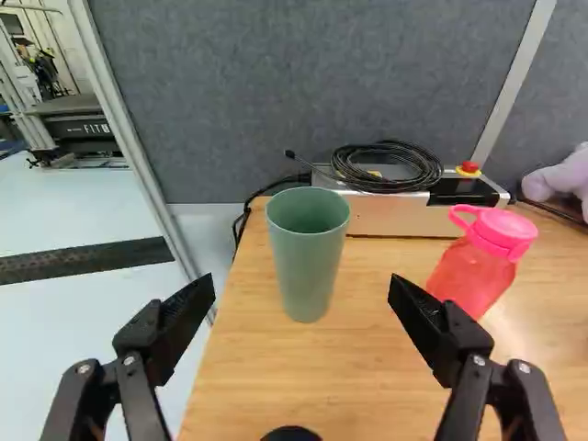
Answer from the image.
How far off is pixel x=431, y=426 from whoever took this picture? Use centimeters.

21.4 cm

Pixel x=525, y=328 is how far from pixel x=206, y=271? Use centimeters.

85.2 cm

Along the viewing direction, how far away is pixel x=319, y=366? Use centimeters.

25.8 cm

